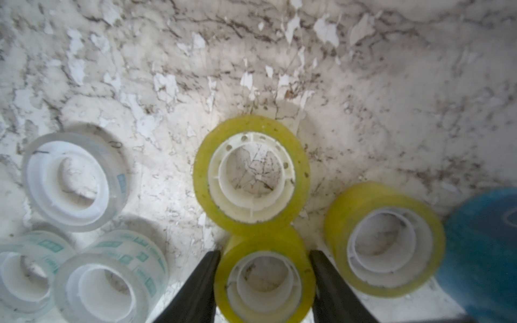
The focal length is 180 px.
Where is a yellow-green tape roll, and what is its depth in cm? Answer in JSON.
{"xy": [385, 237], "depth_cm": 9.3}
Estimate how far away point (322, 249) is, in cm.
9.6
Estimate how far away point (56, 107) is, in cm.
8.8
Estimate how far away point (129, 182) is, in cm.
9.3
